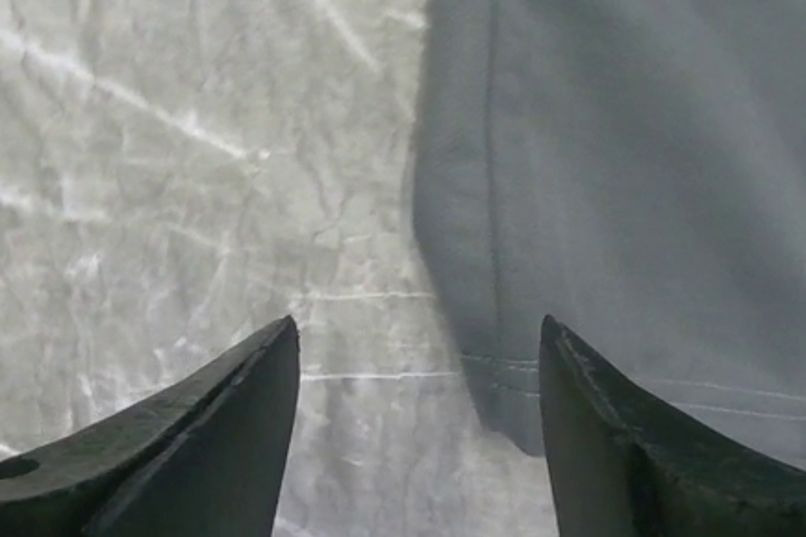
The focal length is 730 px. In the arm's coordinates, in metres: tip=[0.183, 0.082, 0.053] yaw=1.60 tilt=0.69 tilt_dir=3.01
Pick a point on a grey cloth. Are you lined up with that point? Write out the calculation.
Grey cloth: at (719, 139)
Spot straight below the gripper: (399, 282)
Offset right in the picture ≈ 0.087 m
Offset up in the picture ≈ 0.037 m
Picture right, in the arm's axes = (cos(yaw), sin(yaw)) = (cos(1.60), sin(1.60)) = (-0.029, 1.000)
Picture up, in the arm's axes = (-sin(yaw), cos(yaw)) = (-1.000, -0.029)
Move = offset right × picture right + offset up × picture up = 0.087 × (-0.029, 1.000) + 0.037 × (-1.000, -0.029) = (-0.040, 0.086) m
New position = tip + move = (0.183, 0.082) + (-0.040, 0.086) = (0.143, 0.168) m
Length of the move = √((-0.040)² + 0.086²) = 0.095 m
Lined up (within 0.02 m)? 0.095 ≥ 0.02, so no
